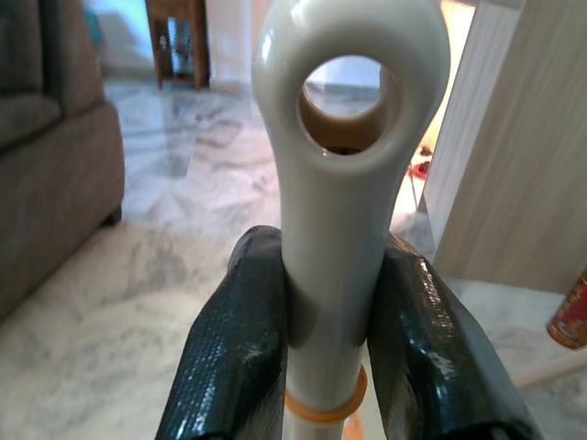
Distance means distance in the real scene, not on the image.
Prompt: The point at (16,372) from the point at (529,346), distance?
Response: 1300 mm.

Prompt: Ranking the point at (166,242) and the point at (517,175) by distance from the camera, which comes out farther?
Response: The point at (166,242).

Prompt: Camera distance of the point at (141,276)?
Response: 1156 mm.

